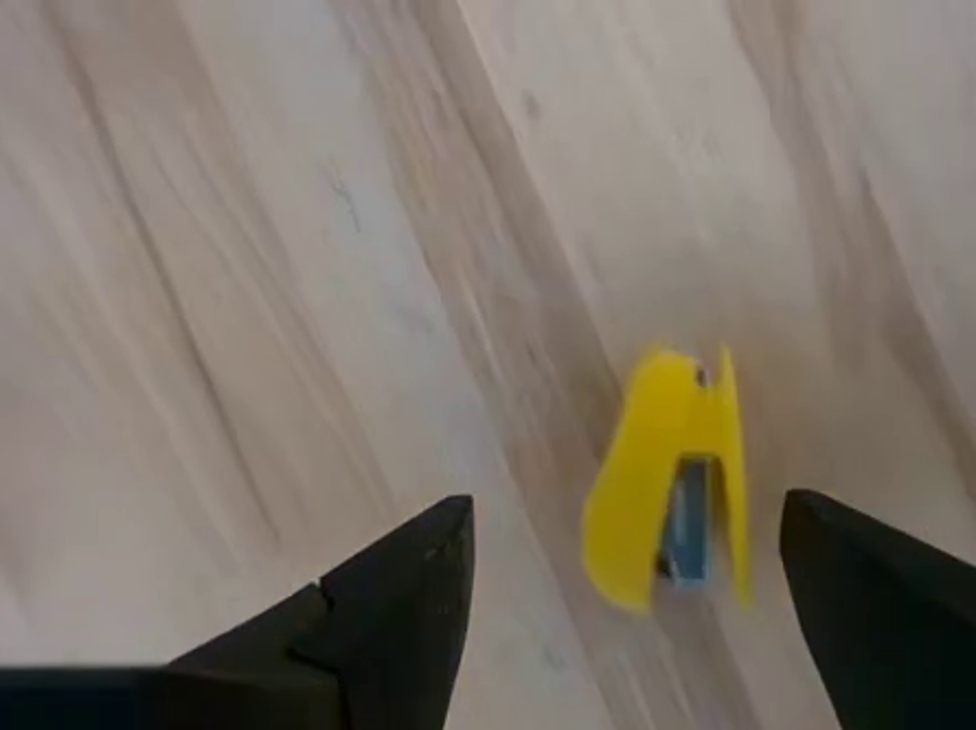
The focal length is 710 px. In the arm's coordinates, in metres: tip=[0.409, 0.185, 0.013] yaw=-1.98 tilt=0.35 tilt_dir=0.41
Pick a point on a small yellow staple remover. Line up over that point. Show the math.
Small yellow staple remover: pixel (672, 509)
Spot straight below the gripper: (628, 519)
Gap right in the image ≈ 0.007 m
Gap up in the image ≈ 0.004 m
Image right, in the arm's axes = (cos(yaw), sin(yaw)) = (cos(-1.98), sin(-1.98)) = (-0.398, -0.917)
Image up, in the arm's axes = (-sin(yaw), cos(yaw)) = (0.917, -0.398)
Move = gap right * image right + gap up * image up = 0.007 * (-0.398, -0.917) + 0.004 * (0.917, -0.398) = (0.001, -0.008) m
Goal = tip + move = (0.409, 0.185) + (0.001, -0.008) = (0.410, 0.177) m
Length of the move = sqrt(0.001^2 + (-0.008)^2) = 0.008 m
Lined up before moving (within 0.02 m)? 0.008 < 0.02, so yes
